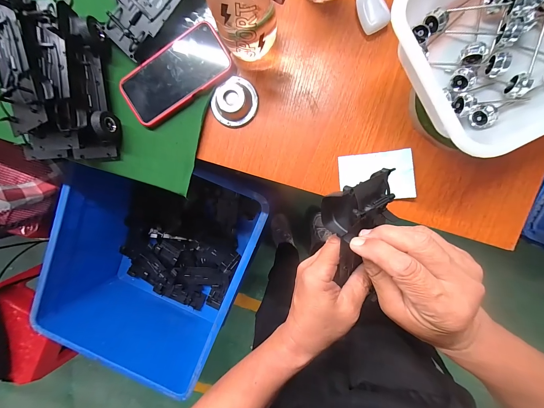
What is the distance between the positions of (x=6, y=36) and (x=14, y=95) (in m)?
0.077

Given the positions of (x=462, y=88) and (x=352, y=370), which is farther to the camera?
(x=352, y=370)

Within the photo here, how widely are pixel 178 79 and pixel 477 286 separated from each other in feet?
1.356

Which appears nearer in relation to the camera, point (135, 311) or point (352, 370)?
point (352, 370)

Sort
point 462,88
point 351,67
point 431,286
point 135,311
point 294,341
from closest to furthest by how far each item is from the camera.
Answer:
point 431,286 < point 294,341 < point 462,88 < point 351,67 < point 135,311

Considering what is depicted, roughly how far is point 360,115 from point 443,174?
0.482 ft

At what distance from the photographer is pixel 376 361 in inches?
13.03

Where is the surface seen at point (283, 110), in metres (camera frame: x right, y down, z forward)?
(0.017, -0.141, 0.356)

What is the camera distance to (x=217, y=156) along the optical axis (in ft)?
1.220

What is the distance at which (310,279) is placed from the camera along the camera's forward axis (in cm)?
21.8

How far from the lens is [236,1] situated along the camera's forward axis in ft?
0.759

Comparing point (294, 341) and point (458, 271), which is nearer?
point (458, 271)

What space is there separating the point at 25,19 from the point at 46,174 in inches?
17.34

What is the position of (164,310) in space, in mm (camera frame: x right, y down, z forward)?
(-464, 461, 1026)

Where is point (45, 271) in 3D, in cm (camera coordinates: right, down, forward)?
(-59.6, 17.7, 62.2)

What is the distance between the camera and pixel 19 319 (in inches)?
31.35

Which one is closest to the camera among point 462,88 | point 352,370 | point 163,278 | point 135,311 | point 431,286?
point 431,286

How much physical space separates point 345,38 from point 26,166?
0.772 metres

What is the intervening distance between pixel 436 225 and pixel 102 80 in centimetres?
54.1

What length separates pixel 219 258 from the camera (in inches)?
31.71

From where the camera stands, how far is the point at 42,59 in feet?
1.021

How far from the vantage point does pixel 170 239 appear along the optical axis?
80.1 cm

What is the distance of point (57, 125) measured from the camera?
31.6 cm
